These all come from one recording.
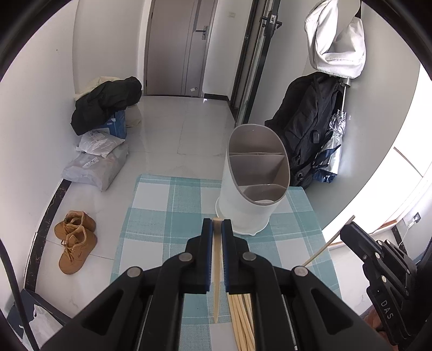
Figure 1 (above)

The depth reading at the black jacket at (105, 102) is 0.730 m.
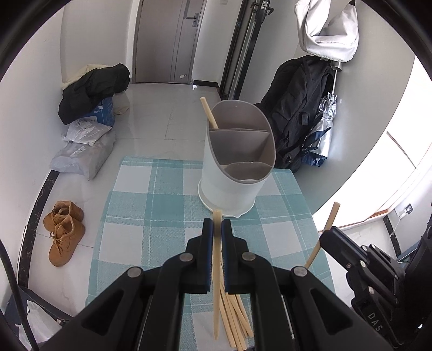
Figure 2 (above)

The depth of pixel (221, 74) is 1.961 m.
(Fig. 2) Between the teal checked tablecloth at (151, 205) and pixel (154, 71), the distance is 2.329 m.
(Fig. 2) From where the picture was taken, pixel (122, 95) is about 1.179 m away.
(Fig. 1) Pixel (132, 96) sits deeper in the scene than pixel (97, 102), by 0.204 m.
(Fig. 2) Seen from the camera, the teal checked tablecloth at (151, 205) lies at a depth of 0.290 m.
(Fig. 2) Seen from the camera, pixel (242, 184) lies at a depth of 0.230 m.
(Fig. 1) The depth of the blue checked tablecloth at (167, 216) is 0.317 m.
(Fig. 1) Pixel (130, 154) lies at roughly 1.064 m from the camera.
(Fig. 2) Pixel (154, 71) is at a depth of 1.805 m.
